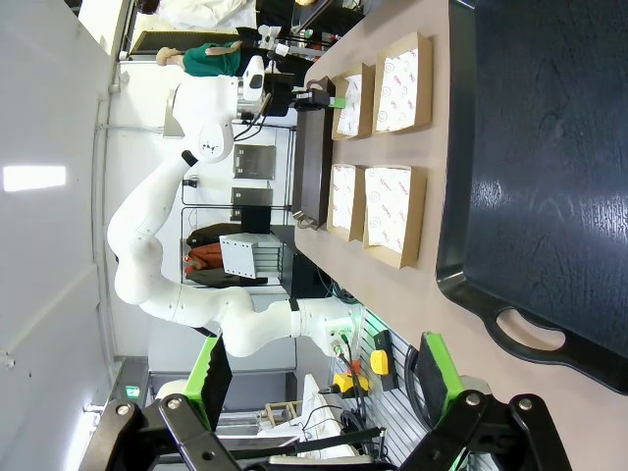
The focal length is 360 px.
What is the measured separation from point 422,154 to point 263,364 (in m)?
4.51

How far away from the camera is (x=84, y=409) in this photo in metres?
3.01

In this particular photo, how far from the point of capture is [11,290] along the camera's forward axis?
1.88 m

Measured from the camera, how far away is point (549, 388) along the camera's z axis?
0.860 ft

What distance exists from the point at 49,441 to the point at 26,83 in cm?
289.4

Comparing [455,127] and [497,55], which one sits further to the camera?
[455,127]

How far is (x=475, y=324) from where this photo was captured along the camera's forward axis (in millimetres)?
375

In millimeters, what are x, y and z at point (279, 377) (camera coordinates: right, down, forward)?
(-483, 1788, 4544)

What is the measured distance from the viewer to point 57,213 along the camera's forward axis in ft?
8.78

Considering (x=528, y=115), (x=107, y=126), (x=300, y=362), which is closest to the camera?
(x=528, y=115)

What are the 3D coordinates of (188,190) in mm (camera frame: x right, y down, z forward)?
(-1544, -652, 4137)

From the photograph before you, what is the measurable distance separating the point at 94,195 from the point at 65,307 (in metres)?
1.40

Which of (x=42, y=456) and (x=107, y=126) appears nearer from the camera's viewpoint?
(x=42, y=456)

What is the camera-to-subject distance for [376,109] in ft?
1.92

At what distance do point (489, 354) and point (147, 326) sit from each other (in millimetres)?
4604

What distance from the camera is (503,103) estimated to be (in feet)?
1.04

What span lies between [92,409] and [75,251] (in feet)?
5.91

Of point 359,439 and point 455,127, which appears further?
point 359,439

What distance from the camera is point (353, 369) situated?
0.96 meters

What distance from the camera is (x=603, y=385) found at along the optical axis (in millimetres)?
190

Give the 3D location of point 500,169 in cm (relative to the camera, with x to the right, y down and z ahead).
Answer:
(19.3, -7.8, 33.0)

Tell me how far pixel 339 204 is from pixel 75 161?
134.31 inches

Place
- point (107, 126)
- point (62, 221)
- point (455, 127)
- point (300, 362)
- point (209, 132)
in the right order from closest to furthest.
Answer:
point (455, 127) < point (209, 132) < point (62, 221) < point (107, 126) < point (300, 362)
